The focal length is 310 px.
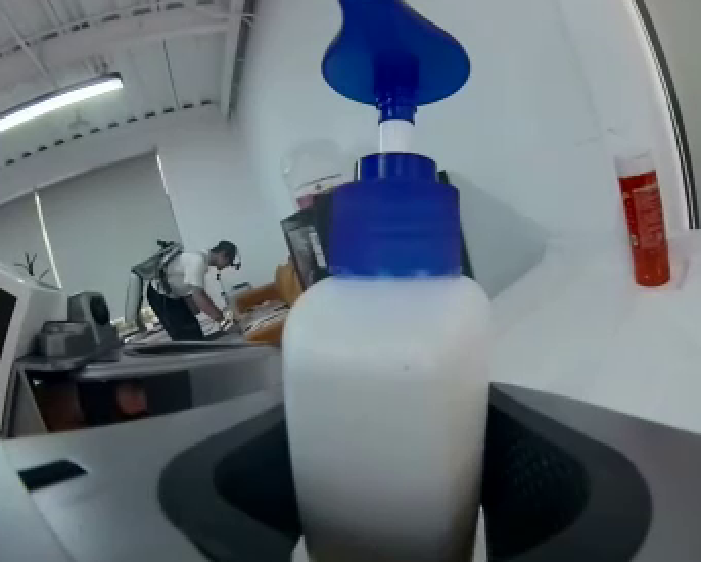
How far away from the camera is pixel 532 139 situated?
520mm

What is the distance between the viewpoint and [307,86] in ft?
4.42

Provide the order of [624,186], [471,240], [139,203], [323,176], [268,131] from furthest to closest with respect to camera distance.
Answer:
1. [139,203]
2. [268,131]
3. [323,176]
4. [471,240]
5. [624,186]

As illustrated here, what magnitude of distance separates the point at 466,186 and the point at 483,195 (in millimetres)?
57

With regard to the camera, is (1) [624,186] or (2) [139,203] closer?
(1) [624,186]

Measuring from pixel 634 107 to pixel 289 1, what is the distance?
1.67m

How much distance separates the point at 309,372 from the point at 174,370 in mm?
96

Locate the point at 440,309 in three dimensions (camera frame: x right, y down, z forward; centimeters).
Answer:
(2.0, 0.7, 6.7)

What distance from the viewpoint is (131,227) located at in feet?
10.57

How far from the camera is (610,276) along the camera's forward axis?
40.7 centimetres

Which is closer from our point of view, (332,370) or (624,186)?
(332,370)

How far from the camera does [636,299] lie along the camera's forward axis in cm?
32.5

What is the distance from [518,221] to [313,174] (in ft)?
2.52

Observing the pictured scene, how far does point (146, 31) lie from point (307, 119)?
5.010 feet

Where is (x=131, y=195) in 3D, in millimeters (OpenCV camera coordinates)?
(-2512, -862, 3168)

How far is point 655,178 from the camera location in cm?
29.0

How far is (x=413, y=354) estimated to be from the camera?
63mm

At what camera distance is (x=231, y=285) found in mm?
3550

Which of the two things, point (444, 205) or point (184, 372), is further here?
point (184, 372)

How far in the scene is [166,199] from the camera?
3.31 metres

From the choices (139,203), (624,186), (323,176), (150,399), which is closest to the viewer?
(150,399)

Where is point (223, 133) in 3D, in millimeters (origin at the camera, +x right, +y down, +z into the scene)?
(-1533, -1644, 3303)

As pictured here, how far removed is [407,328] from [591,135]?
1.975ft
